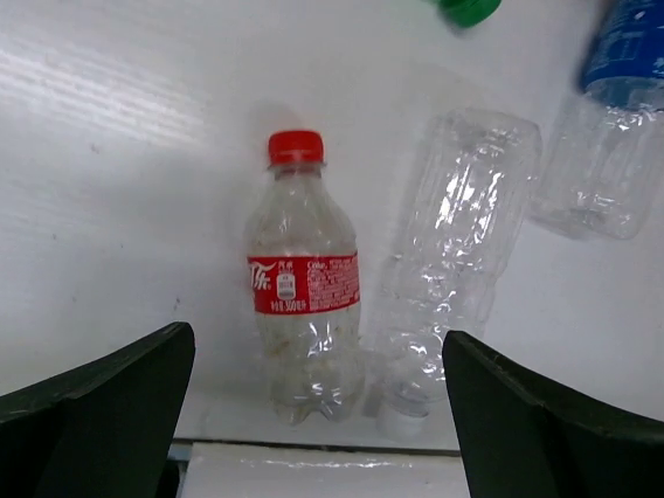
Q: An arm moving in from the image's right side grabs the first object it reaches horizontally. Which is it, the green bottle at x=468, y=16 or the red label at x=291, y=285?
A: the green bottle
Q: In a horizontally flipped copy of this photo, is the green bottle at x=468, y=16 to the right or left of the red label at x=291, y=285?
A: left
